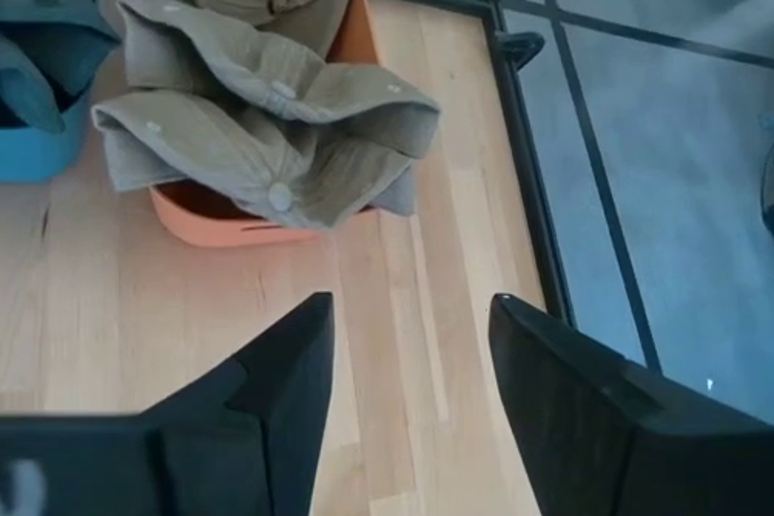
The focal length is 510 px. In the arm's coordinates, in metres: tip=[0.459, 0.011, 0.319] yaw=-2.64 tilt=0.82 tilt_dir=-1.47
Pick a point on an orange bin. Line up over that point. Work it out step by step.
Orange bin: pixel (201, 217)
Going straight down, the gripper lands at: (212, 409)
Gap right in the picture ≈ -0.034 m
Gap up in the picture ≈ 0.108 m
Picture right, in the arm's axes = (cos(yaw), sin(yaw)) = (cos(-2.64), sin(-2.64)) = (-0.877, -0.481)
Picture up, in the arm's axes = (-sin(yaw), cos(yaw)) = (0.481, -0.877)
Move = gap right * picture right + gap up * picture up = -0.034 * (-0.877, -0.481) + 0.108 * (0.481, -0.877) = (0.082, -0.078) m
New position = tip + move = (0.459, 0.011) + (0.082, -0.078) = (0.541, -0.067) m
Length of the move = sqrt(0.082^2 + (-0.078)^2) = 0.113 m
Lined up before the move (within 0.02 m)? 0.113 >= 0.02, so no
